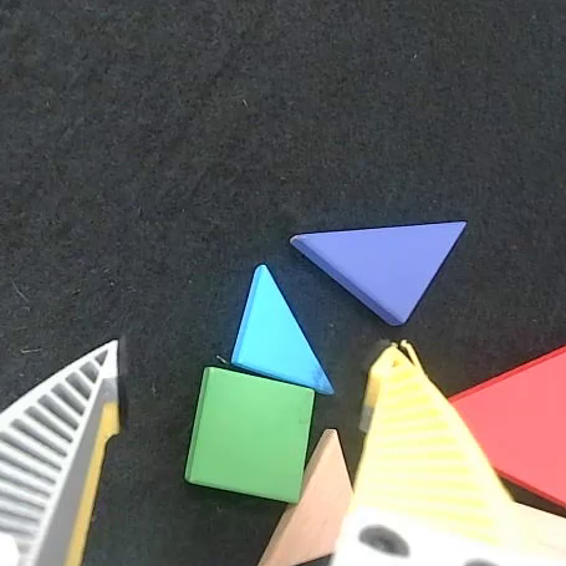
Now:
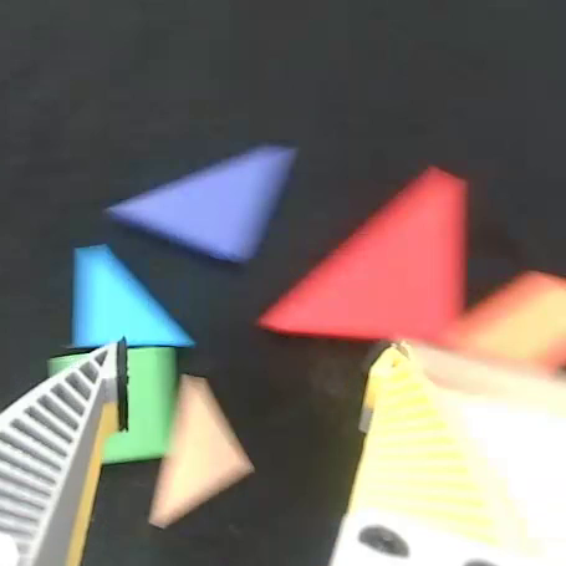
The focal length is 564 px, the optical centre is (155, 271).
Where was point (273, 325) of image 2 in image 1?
hidden
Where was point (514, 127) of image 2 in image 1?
out of view
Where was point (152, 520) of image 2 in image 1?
out of view
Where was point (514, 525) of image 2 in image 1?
on the gripper
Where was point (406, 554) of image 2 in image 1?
on the gripper
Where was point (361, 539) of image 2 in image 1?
on the gripper
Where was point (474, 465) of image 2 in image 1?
on the gripper
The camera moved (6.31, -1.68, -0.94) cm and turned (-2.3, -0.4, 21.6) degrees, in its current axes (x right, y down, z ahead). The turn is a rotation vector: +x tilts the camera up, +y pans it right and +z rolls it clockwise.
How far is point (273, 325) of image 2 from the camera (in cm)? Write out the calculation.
Same point in image 1: hidden, so can't triangulate
Estimated depth ≈ 20.3 cm
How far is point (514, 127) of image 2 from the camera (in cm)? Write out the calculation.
Same point in image 1: out of view, so can't triangulate
Estimated depth ≈ 23.1 cm
